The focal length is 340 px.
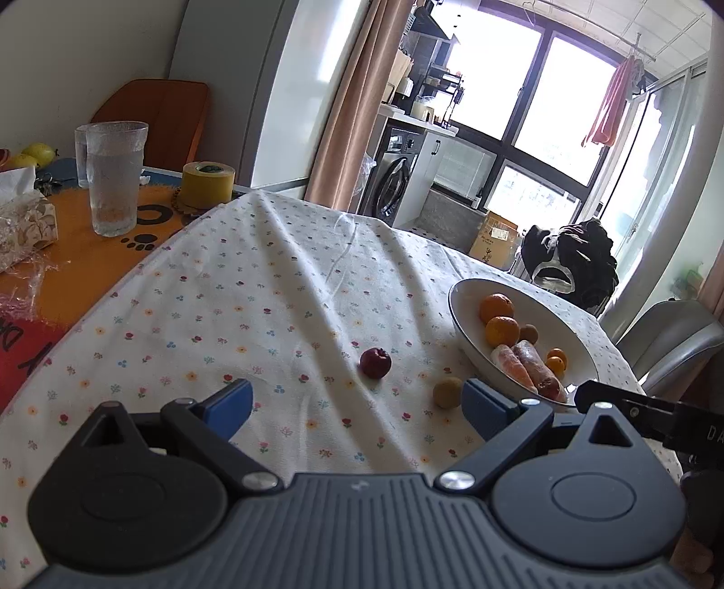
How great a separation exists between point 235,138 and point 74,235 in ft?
2.298

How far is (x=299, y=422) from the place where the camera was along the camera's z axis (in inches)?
8.26

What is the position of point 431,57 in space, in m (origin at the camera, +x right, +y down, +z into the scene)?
(0.611, -2.041, 2.219)

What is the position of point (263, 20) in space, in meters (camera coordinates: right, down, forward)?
(-0.266, -0.787, 0.667)

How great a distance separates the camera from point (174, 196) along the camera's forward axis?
0.419 meters

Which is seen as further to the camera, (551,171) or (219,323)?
(551,171)

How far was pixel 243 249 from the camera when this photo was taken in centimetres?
35.4

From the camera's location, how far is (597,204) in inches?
80.35

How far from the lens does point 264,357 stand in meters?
0.241

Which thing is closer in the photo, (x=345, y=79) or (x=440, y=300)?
(x=440, y=300)

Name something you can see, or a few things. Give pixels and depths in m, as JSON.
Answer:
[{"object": "floral cloth", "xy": [254, 290], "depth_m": 0.305}]

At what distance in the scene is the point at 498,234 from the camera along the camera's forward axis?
2.303 meters

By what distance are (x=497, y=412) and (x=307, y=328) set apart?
0.203 m

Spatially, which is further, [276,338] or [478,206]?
[478,206]

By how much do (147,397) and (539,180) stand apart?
2.914 m

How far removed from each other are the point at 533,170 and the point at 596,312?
167.2cm

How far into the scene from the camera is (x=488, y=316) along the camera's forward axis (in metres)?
0.370

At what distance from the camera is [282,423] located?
8.08 inches
